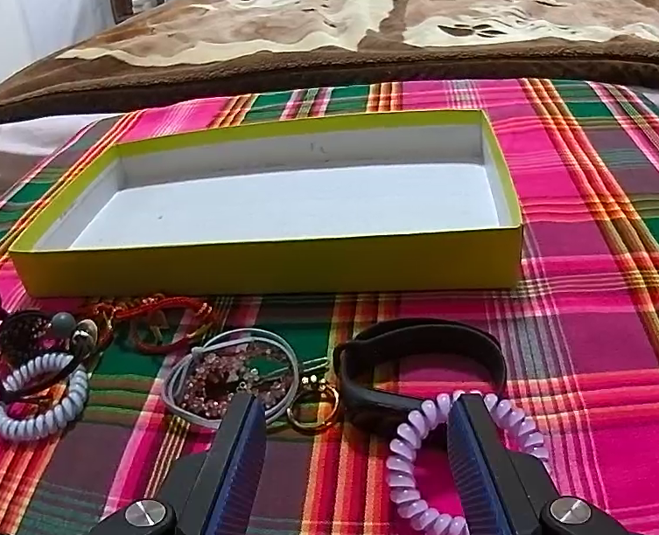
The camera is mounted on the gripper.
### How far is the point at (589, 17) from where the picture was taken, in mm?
1023 mm

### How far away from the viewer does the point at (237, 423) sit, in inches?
4.0 in

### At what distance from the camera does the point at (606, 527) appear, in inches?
2.7 in

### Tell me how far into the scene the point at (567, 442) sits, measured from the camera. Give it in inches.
6.8 in

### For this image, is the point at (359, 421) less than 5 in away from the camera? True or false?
False

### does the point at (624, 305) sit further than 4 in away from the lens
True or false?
True

